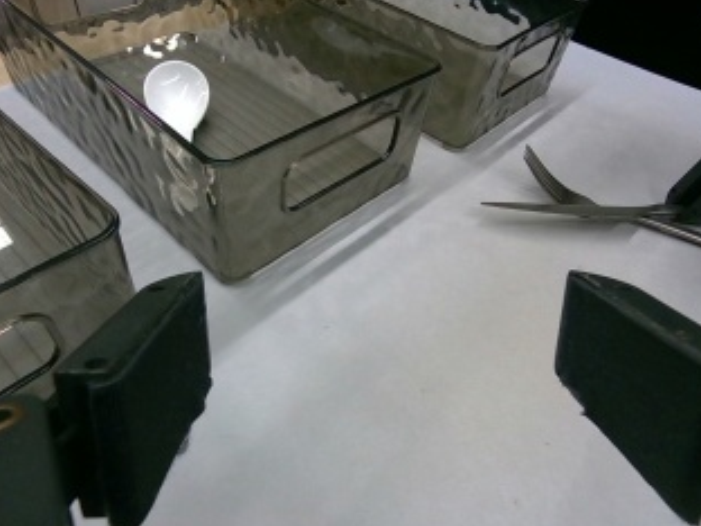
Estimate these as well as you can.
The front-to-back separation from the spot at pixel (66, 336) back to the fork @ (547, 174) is 151 mm.
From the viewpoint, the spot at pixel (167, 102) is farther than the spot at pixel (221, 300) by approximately 81 mm.
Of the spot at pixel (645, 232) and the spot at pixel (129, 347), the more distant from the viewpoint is the spot at pixel (645, 232).
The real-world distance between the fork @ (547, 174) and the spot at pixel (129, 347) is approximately 306 mm.
